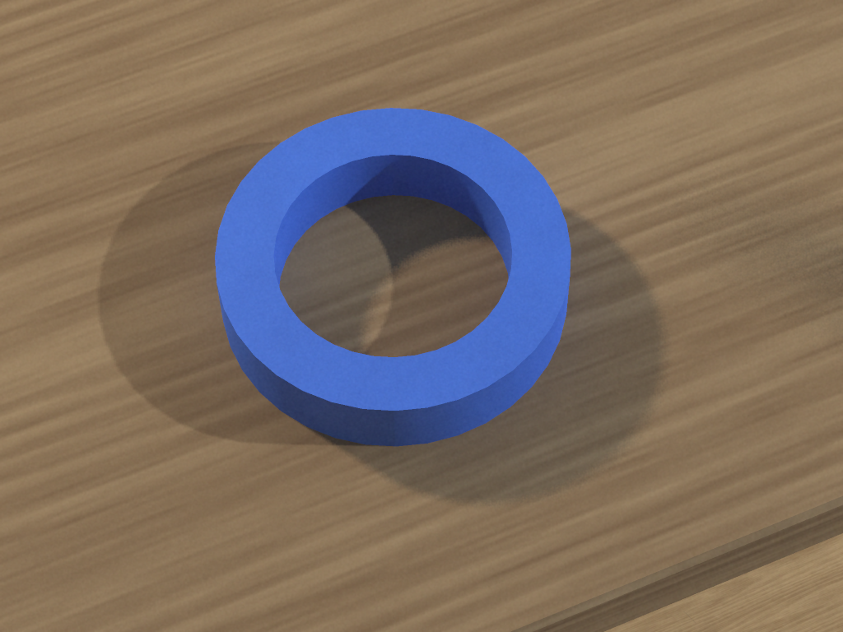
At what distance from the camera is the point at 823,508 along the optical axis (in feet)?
2.28

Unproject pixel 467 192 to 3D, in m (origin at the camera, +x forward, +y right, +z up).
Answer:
(0.737, 0.015, 0.041)

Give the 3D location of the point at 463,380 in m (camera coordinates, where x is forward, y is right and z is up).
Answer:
(0.690, 0.013, -0.020)

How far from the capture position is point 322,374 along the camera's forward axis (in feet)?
2.27

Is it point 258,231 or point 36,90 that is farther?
point 36,90

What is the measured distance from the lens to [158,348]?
725 millimetres

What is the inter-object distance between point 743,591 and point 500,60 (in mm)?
846

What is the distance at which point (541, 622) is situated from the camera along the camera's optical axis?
2.219ft

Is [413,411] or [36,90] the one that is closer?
[413,411]

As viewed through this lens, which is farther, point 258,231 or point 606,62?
point 606,62

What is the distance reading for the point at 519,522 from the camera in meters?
0.69

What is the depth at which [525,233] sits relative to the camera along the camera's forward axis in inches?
28.24

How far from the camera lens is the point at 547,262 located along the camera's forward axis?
71.2cm

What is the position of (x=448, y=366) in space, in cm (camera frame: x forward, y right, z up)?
(69.3, 0.8, -1.6)

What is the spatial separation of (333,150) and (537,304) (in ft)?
0.29

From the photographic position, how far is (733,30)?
788 mm

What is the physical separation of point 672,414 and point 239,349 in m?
0.14

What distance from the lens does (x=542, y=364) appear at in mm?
713

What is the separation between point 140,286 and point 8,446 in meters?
0.07

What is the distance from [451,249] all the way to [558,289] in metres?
0.05

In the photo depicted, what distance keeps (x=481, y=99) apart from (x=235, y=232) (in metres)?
0.11
